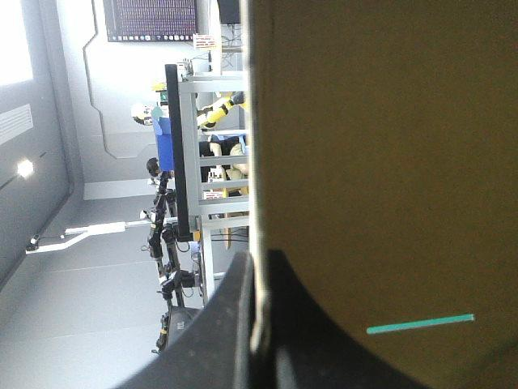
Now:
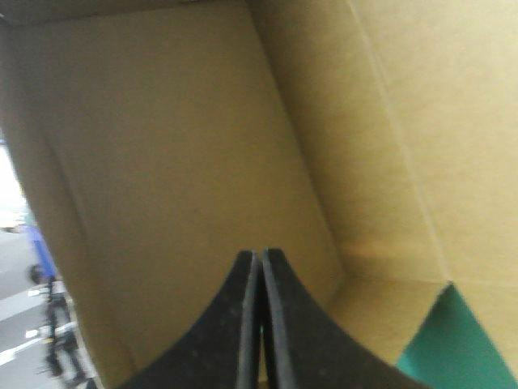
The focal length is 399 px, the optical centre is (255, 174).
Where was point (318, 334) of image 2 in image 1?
on the gripper
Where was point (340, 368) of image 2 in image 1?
on the gripper
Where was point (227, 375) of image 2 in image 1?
on the gripper
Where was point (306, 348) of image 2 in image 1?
on the gripper
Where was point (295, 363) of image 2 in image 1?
on the gripper
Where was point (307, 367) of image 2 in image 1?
on the gripper
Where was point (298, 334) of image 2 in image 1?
on the gripper
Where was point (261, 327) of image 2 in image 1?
on the gripper
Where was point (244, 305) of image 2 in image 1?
on the gripper
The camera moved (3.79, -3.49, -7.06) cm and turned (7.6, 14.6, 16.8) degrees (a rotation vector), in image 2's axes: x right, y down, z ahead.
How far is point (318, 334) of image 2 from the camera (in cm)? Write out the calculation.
Match in image 1: it moves with the camera, so can't triangulate
Estimated depth ~ 7.4 cm
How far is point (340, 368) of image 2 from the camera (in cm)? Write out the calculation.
Match in image 1: it moves with the camera, so can't triangulate
Estimated depth ~ 6.3 cm
